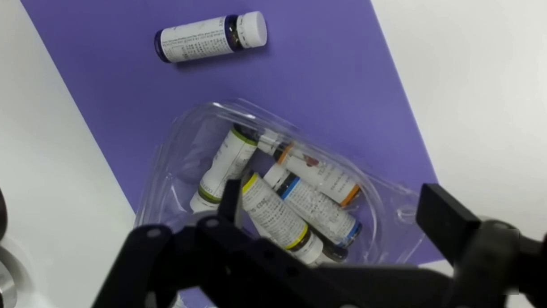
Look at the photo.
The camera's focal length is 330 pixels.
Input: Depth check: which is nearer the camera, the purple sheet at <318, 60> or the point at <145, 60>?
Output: the purple sheet at <318, 60>
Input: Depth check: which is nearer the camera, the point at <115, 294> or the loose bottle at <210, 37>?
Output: the point at <115, 294>
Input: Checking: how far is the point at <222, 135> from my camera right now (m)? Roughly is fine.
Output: 0.26 m
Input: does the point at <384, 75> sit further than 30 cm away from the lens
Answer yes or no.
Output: no
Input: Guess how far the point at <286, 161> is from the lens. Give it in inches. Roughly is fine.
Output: 9 in
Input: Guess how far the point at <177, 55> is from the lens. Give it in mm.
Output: 237 mm
